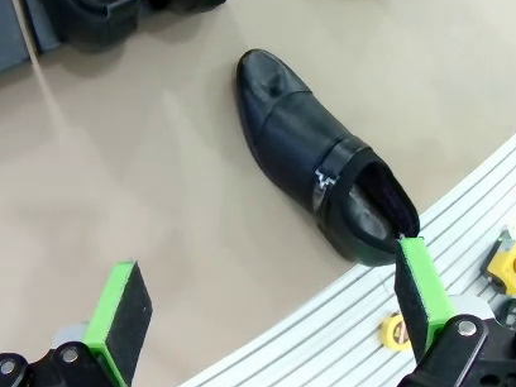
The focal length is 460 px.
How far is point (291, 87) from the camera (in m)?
0.484
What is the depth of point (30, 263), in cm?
39.0
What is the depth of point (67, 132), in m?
0.429
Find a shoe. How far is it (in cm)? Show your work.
Position in the image: (302, 149)
Opposite edges: (284, 192), (348, 131)
Size in pixels = √((348 − 284)² + (192 − 131)²) = 88 px
Physical size ≈ 9.4 cm
Depth = focal length × physical size ÷ size in pixels = 460 × 9.4 ÷ 88 = 49.1 cm
